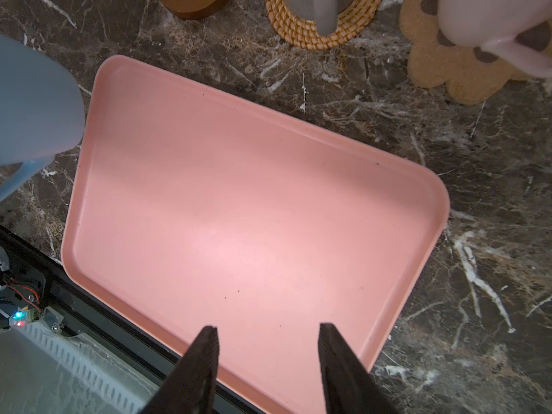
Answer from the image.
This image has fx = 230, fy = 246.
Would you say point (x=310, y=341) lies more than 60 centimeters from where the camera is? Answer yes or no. No.
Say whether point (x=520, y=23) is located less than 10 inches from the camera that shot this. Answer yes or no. Yes.
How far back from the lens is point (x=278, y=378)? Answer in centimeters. 24.9 centimeters.
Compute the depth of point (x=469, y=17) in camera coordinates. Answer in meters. 0.150 meters.
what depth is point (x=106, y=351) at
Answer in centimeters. 30.4 centimeters.
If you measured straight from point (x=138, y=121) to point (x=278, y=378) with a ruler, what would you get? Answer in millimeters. 308 millimeters.
